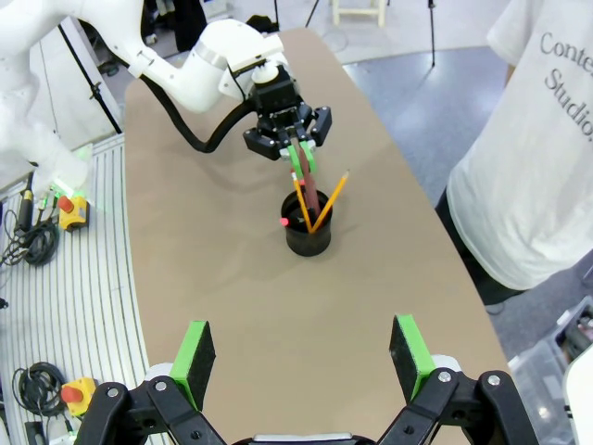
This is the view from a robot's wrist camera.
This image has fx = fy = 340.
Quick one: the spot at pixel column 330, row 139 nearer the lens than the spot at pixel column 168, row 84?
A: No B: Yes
A: No
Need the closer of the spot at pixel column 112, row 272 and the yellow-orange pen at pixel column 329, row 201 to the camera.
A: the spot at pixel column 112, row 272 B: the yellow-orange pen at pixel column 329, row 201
B: the yellow-orange pen at pixel column 329, row 201
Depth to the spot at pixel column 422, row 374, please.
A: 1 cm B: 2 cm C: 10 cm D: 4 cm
C: 10 cm
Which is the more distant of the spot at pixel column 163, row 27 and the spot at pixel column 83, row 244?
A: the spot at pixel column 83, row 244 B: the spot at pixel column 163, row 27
B: the spot at pixel column 163, row 27
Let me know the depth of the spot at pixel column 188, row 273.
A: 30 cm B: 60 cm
B: 60 cm
